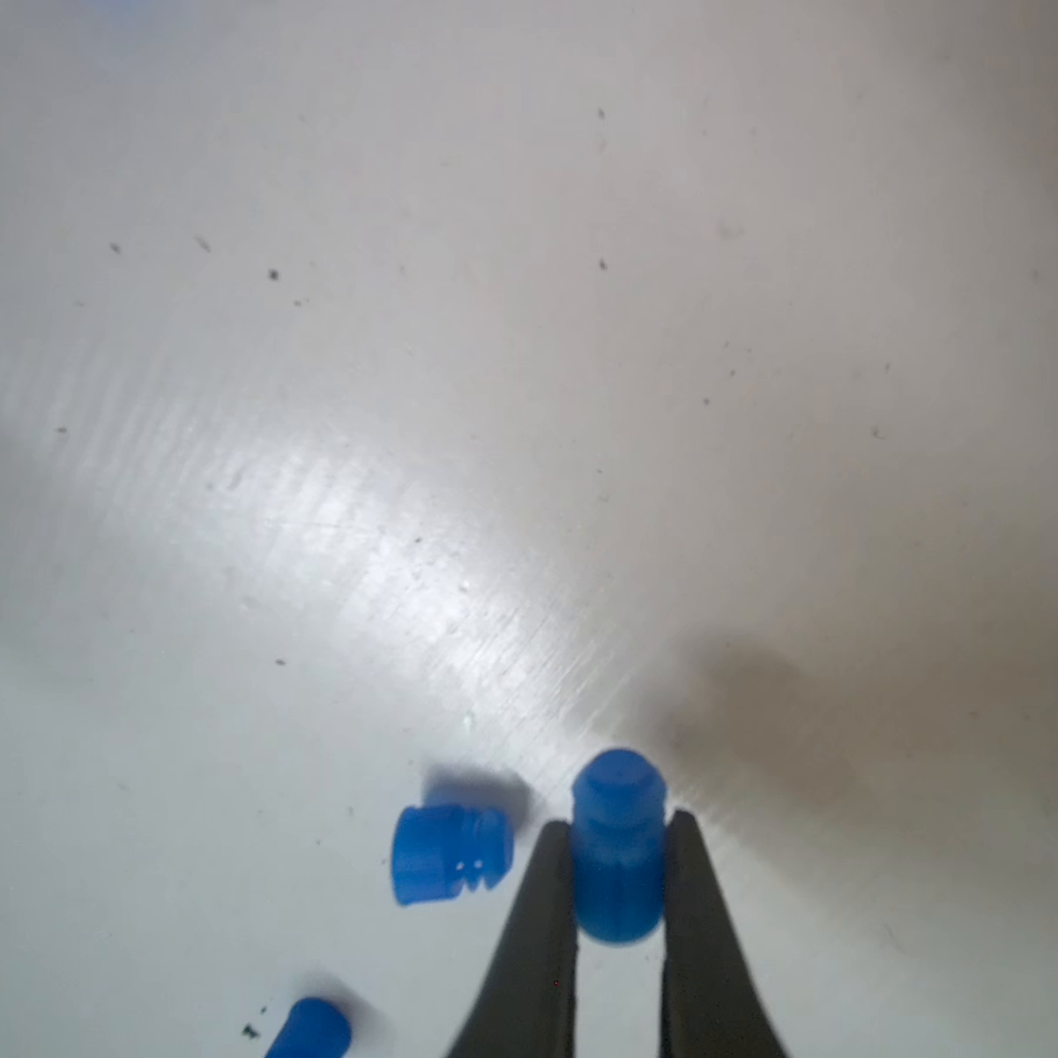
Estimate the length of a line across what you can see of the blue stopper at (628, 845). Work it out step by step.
True size: about 1.3 cm
Endpoints: (571, 844), (663, 847)
Size in the image = sqrt((663 - 571)^2 + (847 - 844)^2) = 92 px
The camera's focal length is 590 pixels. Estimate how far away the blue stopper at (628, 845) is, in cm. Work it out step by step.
Depth = focal length * true size / size in the image = 590 * 1.3 / 92 = 8.3 cm
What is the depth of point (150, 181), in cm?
10.3
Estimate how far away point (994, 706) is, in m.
0.11
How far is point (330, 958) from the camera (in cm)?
13.4
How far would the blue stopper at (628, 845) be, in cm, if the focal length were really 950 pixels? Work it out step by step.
Depth = focal length * true size / size in the image = 950 * 1.3 / 92 = 13.4 cm
